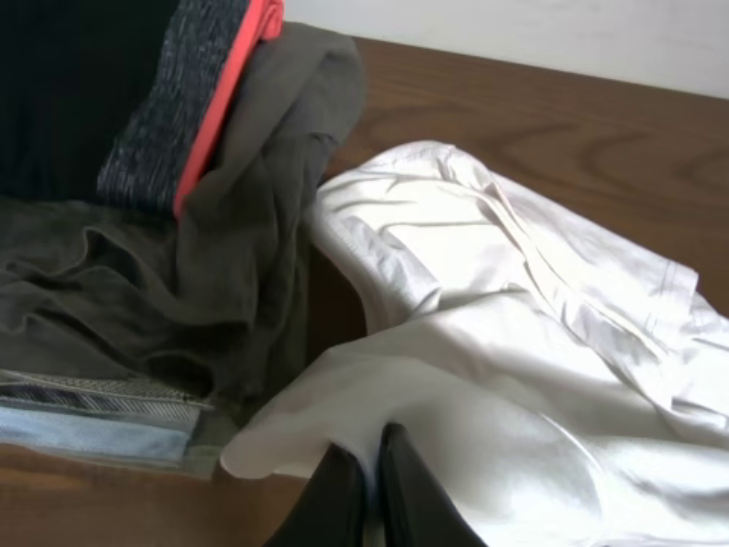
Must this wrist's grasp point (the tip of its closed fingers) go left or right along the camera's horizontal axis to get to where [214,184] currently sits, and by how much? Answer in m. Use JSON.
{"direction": "left", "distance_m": 0.073}

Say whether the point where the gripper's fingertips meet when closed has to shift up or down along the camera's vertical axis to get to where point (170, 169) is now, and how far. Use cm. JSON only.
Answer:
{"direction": "up", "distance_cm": 8.4}

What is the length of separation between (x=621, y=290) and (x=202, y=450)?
0.277 metres

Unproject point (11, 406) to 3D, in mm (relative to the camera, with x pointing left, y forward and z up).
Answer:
(158, 222, -60)

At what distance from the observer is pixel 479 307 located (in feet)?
0.871

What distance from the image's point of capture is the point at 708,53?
0.460 meters

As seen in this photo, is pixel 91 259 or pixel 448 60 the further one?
pixel 448 60

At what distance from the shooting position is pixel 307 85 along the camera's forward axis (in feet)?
0.920

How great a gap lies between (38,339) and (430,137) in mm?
302

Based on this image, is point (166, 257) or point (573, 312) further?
point (573, 312)

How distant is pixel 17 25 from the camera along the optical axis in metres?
0.265

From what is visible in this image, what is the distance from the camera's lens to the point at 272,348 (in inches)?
11.06

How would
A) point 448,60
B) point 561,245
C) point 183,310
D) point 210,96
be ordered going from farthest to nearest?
point 448,60
point 561,245
point 210,96
point 183,310

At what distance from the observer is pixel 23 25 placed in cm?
26.7

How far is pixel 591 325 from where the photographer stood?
296mm

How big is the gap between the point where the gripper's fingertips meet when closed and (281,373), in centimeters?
19.4

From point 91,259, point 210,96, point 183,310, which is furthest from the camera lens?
point 210,96

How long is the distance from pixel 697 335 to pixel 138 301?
350 mm

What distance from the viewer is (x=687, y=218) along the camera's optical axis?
43.2 cm

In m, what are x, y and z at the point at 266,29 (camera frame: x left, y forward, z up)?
(0.060, 0.304, 0.150)

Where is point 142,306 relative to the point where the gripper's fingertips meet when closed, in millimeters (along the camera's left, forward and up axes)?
(103, 132, 19)

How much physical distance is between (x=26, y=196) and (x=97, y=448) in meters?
0.125

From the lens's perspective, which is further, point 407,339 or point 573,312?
point 573,312

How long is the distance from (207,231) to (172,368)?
63 millimetres

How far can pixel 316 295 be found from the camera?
12.67 inches

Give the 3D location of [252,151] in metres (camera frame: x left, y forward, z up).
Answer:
(0.057, 0.252, 0.062)

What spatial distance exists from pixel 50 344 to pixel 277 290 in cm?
10.3
